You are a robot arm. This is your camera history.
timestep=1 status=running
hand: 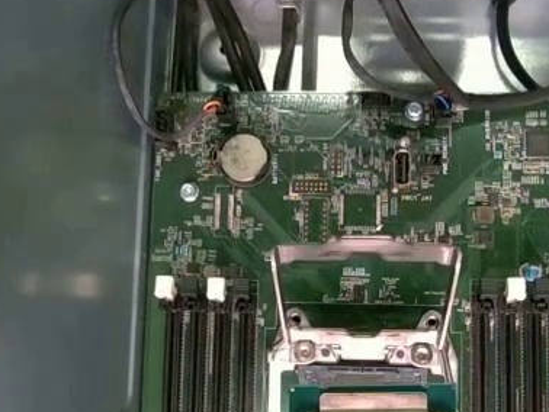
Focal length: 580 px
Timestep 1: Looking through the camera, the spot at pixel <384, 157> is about 0.239 m away.
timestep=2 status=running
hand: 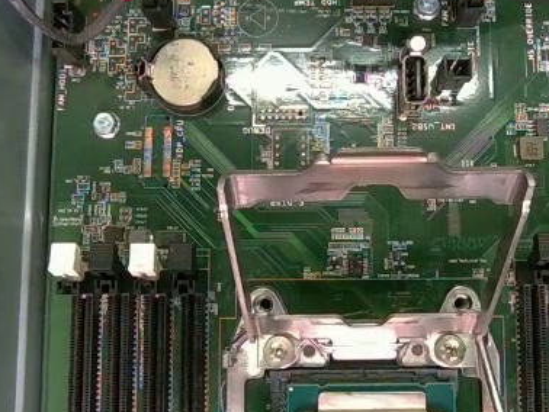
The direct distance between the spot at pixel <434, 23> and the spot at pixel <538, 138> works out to 0.046 m.
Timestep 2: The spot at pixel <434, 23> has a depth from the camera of 0.169 m.
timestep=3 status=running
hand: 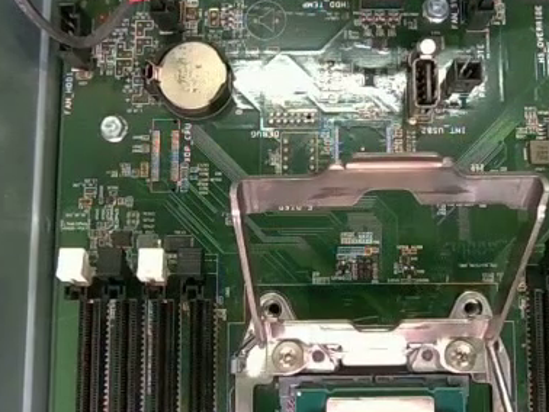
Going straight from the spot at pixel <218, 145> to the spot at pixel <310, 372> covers 0.069 m.
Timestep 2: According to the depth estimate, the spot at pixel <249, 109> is 0.171 m from the camera.
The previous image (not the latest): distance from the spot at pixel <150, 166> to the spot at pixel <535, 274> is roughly 0.113 m
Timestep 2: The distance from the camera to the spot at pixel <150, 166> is 0.172 m.
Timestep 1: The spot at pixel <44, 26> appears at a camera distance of 0.171 m.
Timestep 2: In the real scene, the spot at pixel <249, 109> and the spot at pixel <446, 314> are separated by 0.082 m, point to point.
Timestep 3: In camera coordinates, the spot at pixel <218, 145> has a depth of 0.170 m.
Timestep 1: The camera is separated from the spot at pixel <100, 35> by 0.208 m.
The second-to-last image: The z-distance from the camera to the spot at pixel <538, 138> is 0.160 m.
